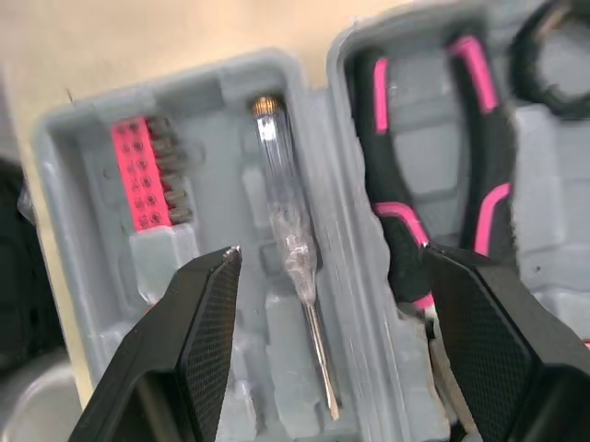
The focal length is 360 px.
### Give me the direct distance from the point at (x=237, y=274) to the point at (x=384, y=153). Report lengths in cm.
I get 7.7 cm.

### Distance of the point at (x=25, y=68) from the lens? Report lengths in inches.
Approximately 6.8 in.

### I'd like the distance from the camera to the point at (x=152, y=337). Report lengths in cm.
Close to 6.3 cm.

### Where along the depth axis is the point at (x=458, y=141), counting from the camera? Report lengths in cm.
I'd estimate 14.5 cm.

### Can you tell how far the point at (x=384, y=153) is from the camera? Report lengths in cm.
Roughly 14.2 cm.

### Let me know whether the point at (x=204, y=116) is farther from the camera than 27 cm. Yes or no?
no

